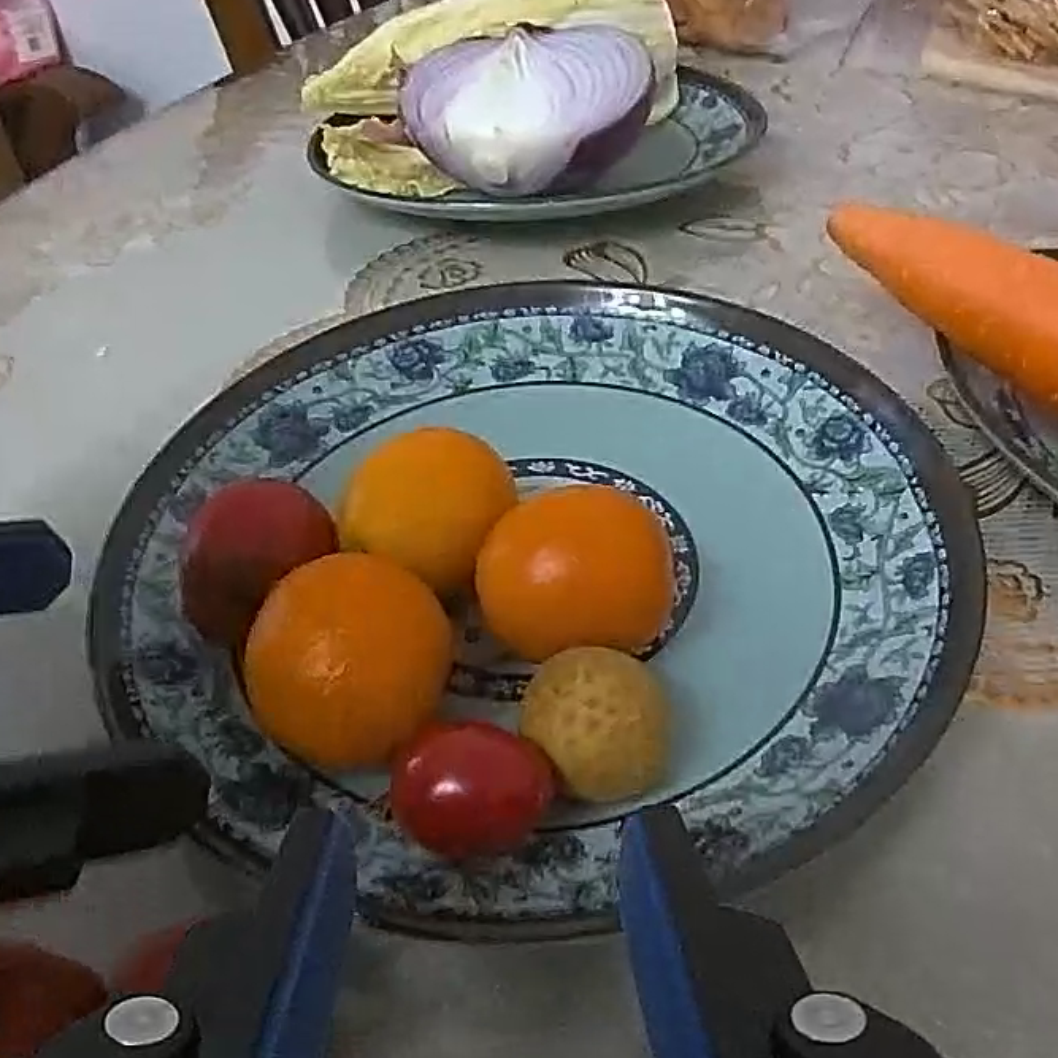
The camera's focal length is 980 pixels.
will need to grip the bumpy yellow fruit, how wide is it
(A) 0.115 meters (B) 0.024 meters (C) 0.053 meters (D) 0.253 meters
B
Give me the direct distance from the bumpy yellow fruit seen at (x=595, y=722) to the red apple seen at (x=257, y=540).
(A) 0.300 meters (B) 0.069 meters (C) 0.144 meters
B
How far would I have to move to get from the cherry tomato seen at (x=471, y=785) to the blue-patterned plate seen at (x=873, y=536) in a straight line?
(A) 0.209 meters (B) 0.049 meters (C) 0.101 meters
C
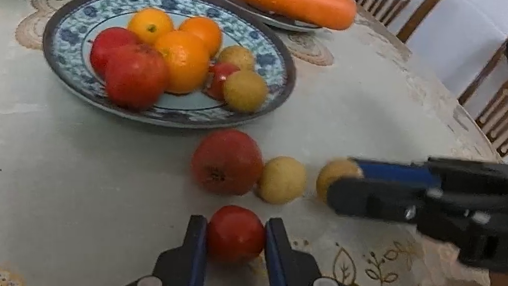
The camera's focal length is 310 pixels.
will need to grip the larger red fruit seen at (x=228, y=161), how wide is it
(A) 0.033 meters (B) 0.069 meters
A
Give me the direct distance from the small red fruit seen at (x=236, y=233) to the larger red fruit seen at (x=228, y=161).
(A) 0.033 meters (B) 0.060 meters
A
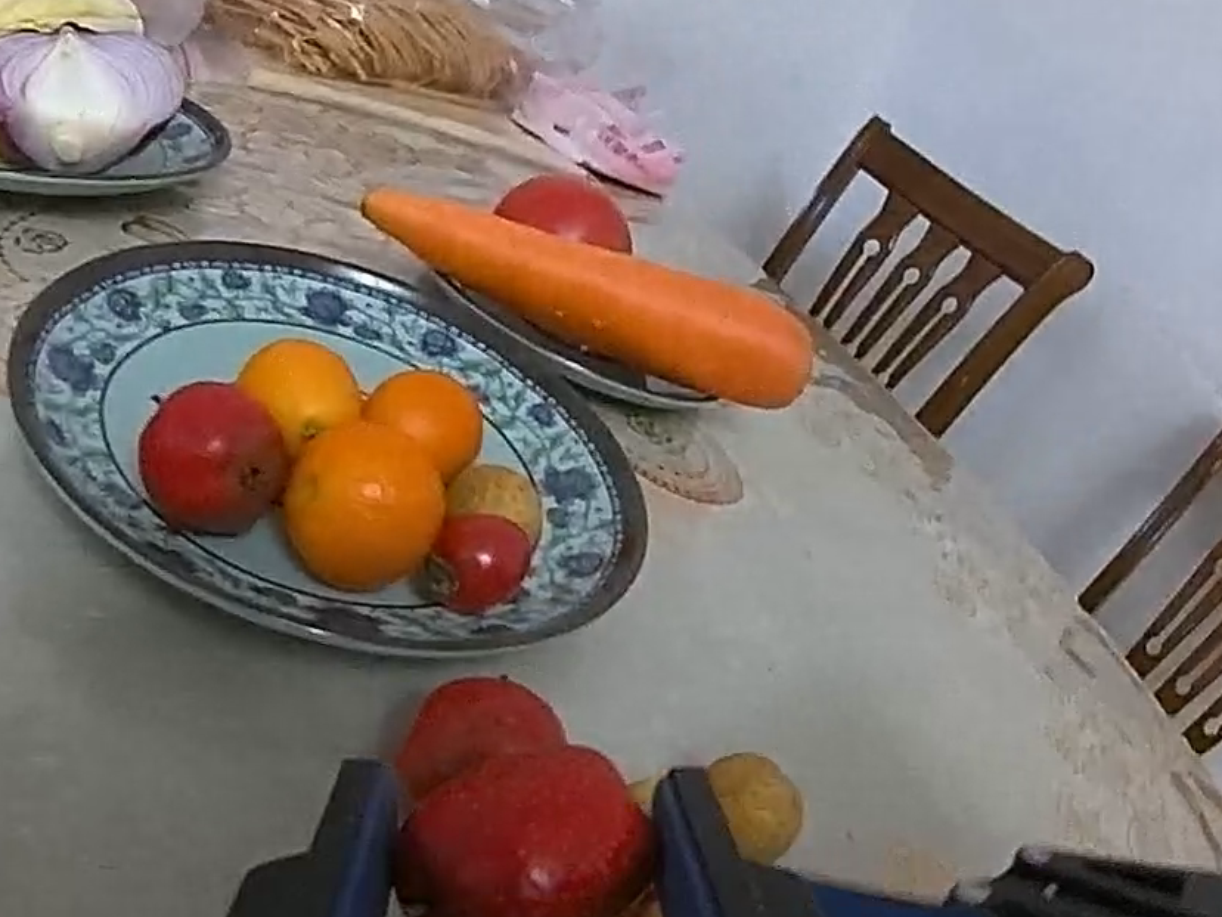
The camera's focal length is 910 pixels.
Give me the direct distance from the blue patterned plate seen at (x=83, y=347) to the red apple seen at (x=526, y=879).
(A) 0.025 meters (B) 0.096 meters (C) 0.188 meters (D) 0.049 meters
C
